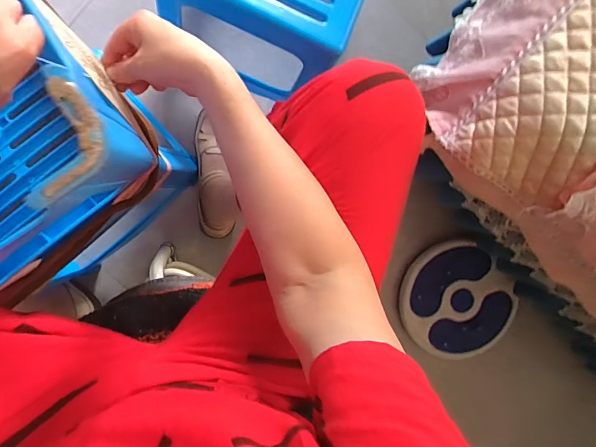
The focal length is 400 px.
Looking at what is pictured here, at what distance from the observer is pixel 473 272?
0.92m

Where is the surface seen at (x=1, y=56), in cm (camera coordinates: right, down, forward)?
(-21.8, -12.2, 27.9)

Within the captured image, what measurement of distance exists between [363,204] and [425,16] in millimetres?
621

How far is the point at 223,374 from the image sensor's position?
0.40 metres

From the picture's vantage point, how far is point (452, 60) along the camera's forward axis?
550 mm

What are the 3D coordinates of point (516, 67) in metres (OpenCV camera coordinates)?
(0.242, -0.173, 0.467)

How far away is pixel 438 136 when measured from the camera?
20.39 inches

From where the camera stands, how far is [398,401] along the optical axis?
24.9 centimetres

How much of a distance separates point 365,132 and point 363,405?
0.23 m

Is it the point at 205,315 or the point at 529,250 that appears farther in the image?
the point at 529,250

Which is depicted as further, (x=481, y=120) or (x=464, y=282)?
(x=464, y=282)

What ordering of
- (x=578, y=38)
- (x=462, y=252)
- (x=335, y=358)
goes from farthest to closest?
(x=462, y=252), (x=578, y=38), (x=335, y=358)

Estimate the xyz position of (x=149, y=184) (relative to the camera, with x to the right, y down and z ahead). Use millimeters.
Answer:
(-181, -47, 475)

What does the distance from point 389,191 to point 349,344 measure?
0.571 ft

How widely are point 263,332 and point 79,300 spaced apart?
49.2 centimetres

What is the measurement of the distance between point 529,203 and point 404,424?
0.40m

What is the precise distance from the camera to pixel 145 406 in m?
0.35

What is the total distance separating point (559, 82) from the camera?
44.8 cm

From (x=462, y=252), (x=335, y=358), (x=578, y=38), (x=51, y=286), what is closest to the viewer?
(x=335, y=358)

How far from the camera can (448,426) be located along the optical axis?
0.25 metres

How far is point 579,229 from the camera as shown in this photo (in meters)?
0.52

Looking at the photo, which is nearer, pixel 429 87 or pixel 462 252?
pixel 429 87

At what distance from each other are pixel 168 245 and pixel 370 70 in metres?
0.54
